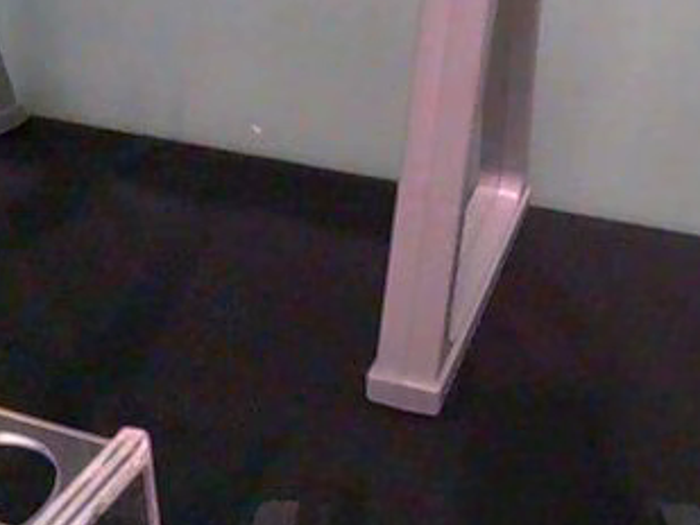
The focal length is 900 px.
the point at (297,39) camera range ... 0.45 m.
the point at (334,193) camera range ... 0.44 m.
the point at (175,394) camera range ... 0.30 m.
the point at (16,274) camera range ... 0.37 m.
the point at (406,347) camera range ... 0.29 m.
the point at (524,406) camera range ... 0.30 m.
